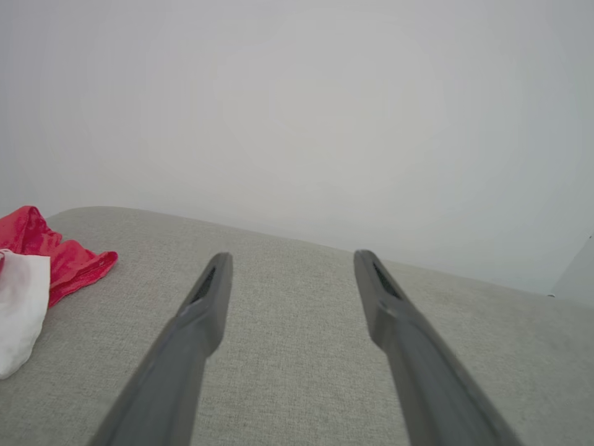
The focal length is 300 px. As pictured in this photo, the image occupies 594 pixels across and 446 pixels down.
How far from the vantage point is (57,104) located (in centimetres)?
51.7

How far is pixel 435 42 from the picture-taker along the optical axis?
1.607 feet

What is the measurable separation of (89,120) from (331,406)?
0.595 metres

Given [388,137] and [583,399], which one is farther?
[388,137]

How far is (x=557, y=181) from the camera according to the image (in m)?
0.615

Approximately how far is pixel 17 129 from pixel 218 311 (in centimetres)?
70.6

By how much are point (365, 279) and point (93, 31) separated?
60.8 cm

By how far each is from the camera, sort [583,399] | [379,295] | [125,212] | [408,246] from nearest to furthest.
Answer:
[379,295], [583,399], [125,212], [408,246]

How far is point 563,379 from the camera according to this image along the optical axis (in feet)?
0.981

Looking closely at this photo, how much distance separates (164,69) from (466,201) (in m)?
0.622

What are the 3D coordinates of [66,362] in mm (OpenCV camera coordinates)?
(-176, 106, 226)

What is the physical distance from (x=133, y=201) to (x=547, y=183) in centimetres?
84.5

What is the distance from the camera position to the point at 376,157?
1.889 feet

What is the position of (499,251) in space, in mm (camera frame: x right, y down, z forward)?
(456, 65, 687)

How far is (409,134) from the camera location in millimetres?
559

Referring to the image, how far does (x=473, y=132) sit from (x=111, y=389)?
647 millimetres

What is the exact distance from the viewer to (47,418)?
7.58 inches

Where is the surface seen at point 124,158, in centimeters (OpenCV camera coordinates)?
(-32.6, -12.1, 56.3)

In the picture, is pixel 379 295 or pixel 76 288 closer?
pixel 379 295

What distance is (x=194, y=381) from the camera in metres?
0.067

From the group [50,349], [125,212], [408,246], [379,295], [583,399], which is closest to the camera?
[379,295]

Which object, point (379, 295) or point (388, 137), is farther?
point (388, 137)

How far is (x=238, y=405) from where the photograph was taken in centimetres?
22.3
